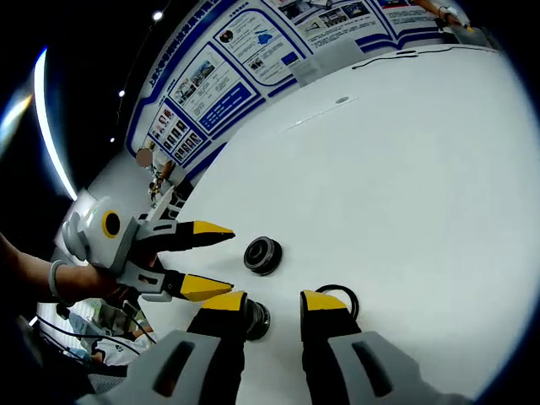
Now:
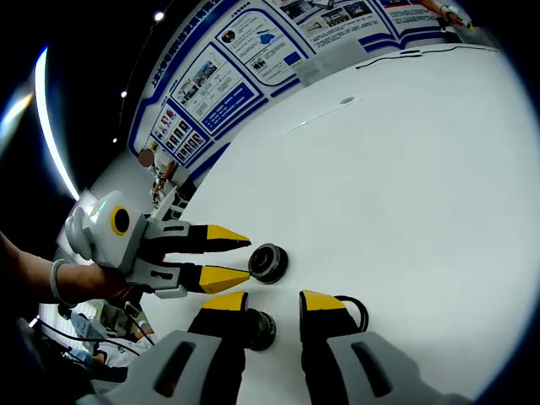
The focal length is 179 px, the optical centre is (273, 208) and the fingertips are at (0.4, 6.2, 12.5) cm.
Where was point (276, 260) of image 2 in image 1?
[270, 252]
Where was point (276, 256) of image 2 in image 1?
[270, 249]
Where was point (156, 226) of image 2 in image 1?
[146, 228]
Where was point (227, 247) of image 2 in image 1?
[214, 241]
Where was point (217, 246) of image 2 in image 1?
[204, 240]
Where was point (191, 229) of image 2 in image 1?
[179, 227]
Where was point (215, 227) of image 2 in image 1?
[201, 222]
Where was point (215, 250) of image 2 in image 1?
[203, 244]
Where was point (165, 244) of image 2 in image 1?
[155, 242]
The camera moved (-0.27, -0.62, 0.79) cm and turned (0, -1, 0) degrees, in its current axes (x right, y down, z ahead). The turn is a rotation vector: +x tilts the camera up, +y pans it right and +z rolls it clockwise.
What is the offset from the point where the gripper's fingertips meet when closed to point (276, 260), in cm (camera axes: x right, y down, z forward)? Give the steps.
Same point in image 1: (270, 252)
Lens distortion: small
Without the rotation = (270, 252) rotated by (0, 1, 0) degrees = (273, 252)
Disparity in y = 252 − 260 = -8 px, too small to triangulate
Depth by eye ≈ 17.2 cm
Right of the camera ≈ 0.3 cm
Down from the camera ≈ 5.2 cm
Offset = (right, down, depth) − fingertips = (0.3, 5.2, 17.2) − (0.4, 6.2, 12.5) = (-0.1, -1.0, 4.7) cm
Between the fingers? no
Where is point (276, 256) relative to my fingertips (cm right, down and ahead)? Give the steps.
Same point in image 1: (270, 249)
Lens distortion: small
Without the rotation = (270, 249) rotated by (0, 1, 0) degrees = (273, 249)
Disparity in y = 249 − 256 = -7 px, too small to triangulate
Depth by eye ≈ 17.4 cm
Right of the camera ≈ 0.3 cm
Down from the camera ≈ 4.9 cm
Offset = (right, down, depth) − fingertips = (0.3, 4.9, 17.4) − (0.4, 6.2, 12.5) = (-0.1, -1.3, 4.9) cm
Between the fingers? no
